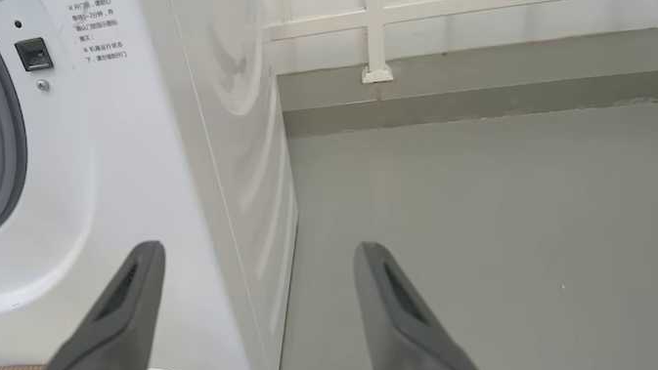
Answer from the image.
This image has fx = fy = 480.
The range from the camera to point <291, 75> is 1325 millimetres.
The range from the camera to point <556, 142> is 1006 millimetres.
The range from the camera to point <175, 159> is 325 millimetres.
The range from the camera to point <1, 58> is 305 millimetres.
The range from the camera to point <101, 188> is 338 millimetres.
